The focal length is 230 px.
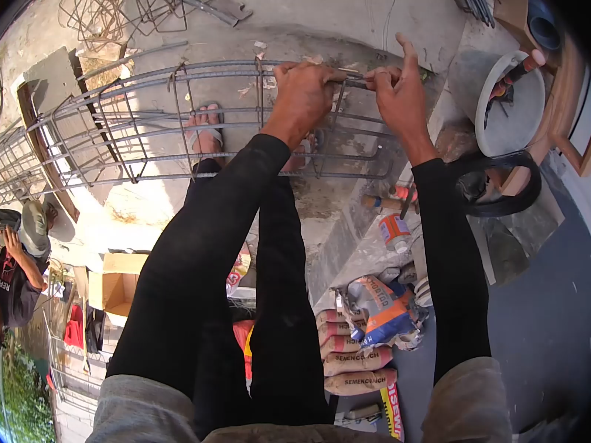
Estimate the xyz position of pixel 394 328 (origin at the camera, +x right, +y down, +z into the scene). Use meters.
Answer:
(0.455, 0.473, 0.871)

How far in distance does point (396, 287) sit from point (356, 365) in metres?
0.669

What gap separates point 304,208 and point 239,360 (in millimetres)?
692

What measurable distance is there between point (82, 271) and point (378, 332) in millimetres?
2014

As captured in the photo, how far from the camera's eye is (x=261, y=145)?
10.39 inches

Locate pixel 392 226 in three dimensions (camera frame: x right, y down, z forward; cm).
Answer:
(31.5, 1.4, 69.1)

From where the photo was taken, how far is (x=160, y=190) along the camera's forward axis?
80.4 centimetres

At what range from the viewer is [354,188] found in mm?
865

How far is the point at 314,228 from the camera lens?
1.141 m

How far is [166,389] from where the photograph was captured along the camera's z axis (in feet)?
0.373

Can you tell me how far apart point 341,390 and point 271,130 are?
60.23 inches

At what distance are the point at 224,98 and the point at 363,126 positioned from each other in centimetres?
42.9

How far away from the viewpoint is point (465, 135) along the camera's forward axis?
1.317 feet

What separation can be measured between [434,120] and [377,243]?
1.775 ft

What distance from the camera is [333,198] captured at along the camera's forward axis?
94.3 cm

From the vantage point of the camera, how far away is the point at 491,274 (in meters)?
0.661

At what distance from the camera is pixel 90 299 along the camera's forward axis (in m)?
0.891

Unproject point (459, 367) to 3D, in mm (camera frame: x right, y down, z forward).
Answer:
(185, 155, 161)

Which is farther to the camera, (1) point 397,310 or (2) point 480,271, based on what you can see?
(1) point 397,310
